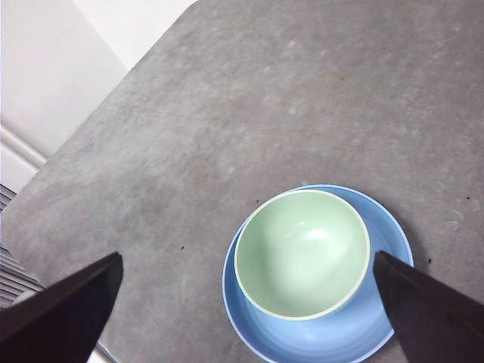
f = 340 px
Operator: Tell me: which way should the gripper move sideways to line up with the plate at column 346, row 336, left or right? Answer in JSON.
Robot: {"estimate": "right"}
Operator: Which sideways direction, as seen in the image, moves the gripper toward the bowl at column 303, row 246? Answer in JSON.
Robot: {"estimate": "right"}
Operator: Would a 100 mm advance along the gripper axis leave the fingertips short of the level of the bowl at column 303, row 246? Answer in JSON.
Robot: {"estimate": true}
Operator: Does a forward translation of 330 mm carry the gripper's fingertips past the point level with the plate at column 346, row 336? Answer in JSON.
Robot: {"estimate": true}
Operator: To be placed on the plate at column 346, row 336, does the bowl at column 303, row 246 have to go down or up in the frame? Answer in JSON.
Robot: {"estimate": "down"}
